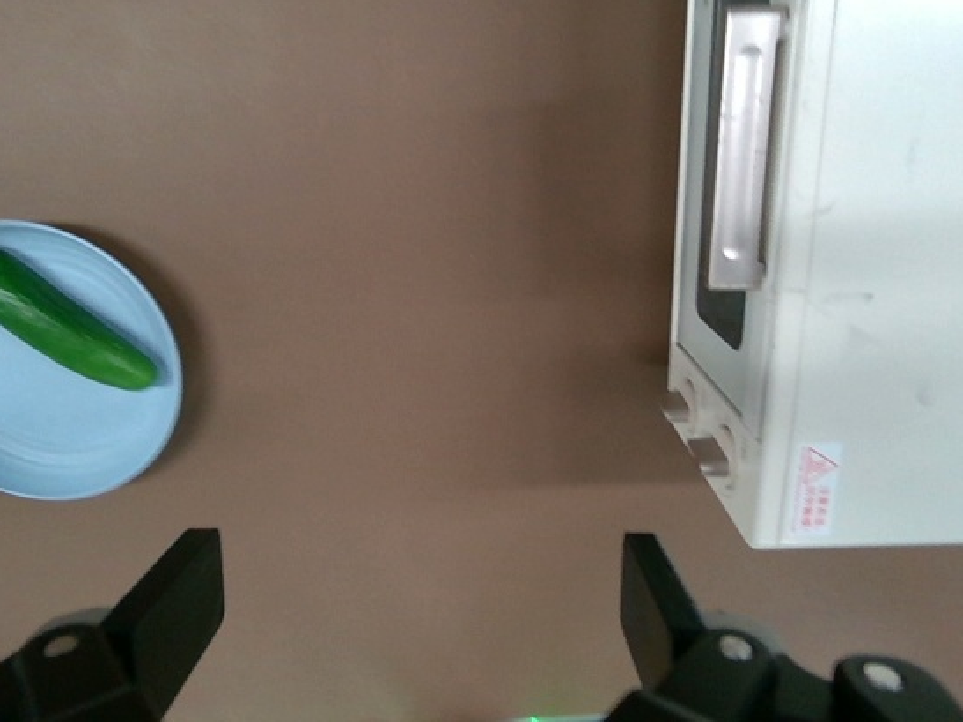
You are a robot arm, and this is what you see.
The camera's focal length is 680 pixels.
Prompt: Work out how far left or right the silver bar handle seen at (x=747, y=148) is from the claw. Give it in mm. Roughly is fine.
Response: right: 137

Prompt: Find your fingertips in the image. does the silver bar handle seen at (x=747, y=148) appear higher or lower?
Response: higher

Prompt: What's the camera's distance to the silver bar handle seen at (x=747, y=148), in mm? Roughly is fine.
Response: 321

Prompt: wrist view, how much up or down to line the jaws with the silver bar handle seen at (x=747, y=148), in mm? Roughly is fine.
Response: up: 103

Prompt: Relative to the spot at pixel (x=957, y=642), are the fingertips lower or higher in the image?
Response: higher

